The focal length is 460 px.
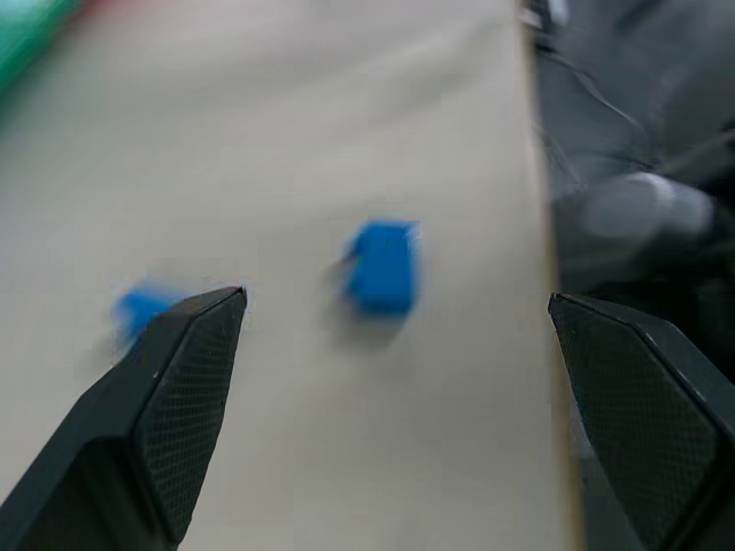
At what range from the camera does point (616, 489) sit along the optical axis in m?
0.076

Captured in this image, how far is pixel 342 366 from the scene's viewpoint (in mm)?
151

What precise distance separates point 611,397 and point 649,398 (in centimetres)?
1.0

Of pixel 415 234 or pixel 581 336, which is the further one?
pixel 415 234

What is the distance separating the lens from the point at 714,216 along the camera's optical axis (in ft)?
1.191

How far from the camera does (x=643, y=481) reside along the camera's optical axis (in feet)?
0.226

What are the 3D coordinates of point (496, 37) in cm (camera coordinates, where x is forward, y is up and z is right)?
(24.3, 13.0, 7.0)

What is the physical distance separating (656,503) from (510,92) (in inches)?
7.92

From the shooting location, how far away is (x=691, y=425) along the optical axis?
2.36 inches

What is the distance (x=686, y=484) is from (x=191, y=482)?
0.072m

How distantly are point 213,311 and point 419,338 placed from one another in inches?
3.47

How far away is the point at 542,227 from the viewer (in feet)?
0.579

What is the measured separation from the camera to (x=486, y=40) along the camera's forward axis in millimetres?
241

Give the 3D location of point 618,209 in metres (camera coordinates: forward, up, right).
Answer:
(0.393, 0.060, 0.220)

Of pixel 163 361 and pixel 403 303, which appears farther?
pixel 403 303

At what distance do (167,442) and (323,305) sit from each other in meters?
0.099

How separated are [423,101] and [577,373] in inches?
6.39

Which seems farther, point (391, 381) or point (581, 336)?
point (391, 381)

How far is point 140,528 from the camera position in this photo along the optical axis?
2.44 inches

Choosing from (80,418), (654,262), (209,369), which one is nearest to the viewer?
(80,418)

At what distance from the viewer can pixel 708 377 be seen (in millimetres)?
63

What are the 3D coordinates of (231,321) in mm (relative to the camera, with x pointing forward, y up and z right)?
(92, -9, -27)

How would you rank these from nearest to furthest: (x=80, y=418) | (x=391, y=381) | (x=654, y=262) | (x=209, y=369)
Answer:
(x=80, y=418) → (x=209, y=369) → (x=391, y=381) → (x=654, y=262)
